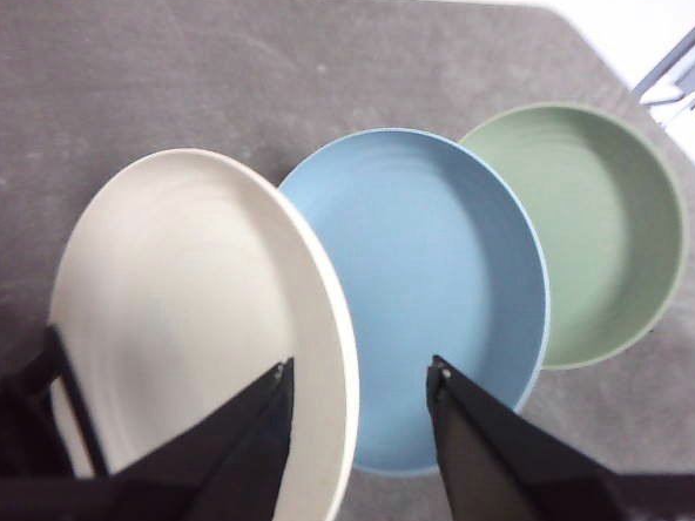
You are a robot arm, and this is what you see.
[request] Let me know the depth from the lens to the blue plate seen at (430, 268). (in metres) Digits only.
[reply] 0.317
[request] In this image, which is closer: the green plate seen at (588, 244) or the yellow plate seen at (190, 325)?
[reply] yellow plate
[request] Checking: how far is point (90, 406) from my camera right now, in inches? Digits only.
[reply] 10.9
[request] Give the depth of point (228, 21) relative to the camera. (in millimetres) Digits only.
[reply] 578
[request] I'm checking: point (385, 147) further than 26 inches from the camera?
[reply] no
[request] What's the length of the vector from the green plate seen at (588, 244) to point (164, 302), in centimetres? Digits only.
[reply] 30.3
